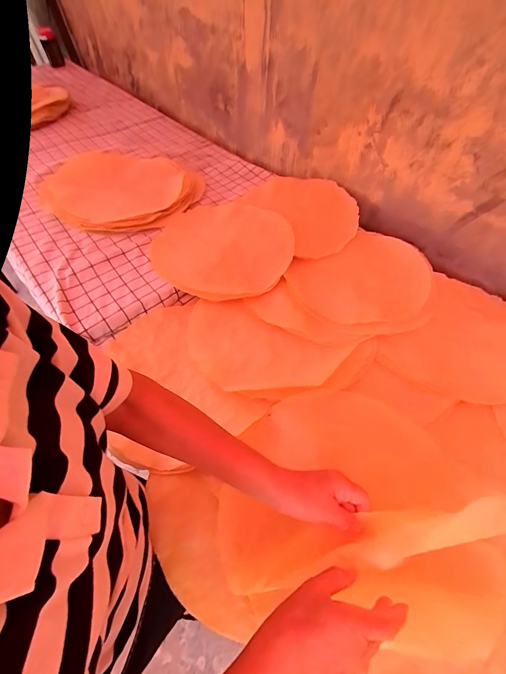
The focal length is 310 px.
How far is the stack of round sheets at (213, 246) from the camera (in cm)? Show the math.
Endpoints: (148, 256), (295, 238)
True span ≈ 38.3 cm
Apparent span = √((295 - 148)² + (256 - 238)²) = 148 px
Depth = focal length · true span / apparent span = 310 · 38.3 / 148 = 80.2 cm
